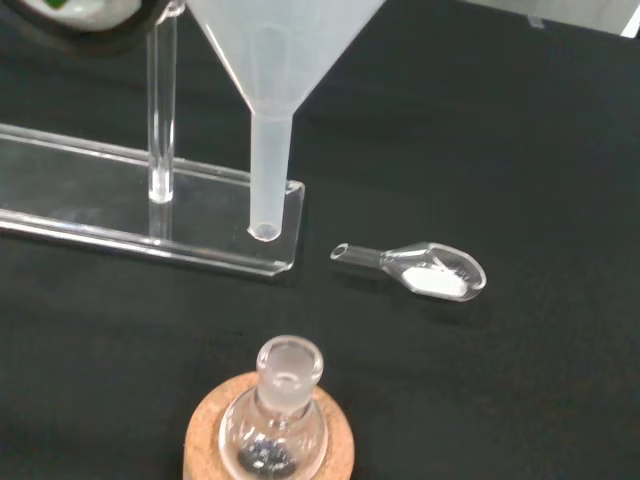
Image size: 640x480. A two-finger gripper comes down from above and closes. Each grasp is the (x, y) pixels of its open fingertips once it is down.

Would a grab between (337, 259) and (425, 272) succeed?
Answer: No

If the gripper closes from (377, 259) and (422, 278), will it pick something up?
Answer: No

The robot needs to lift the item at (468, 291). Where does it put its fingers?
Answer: [[372, 296], [389, 238]]

